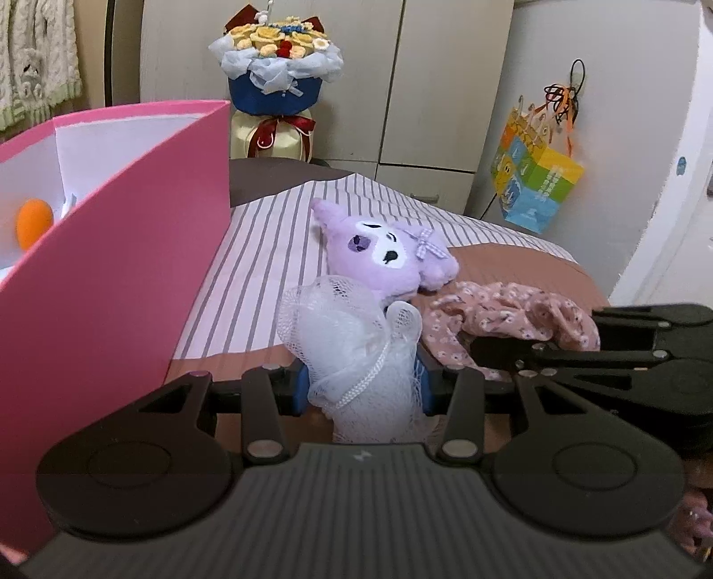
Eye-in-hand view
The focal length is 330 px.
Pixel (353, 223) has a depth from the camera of 22.8 cm.
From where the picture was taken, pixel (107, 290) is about 9.4 cm away.
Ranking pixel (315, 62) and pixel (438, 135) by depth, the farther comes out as pixel (438, 135).
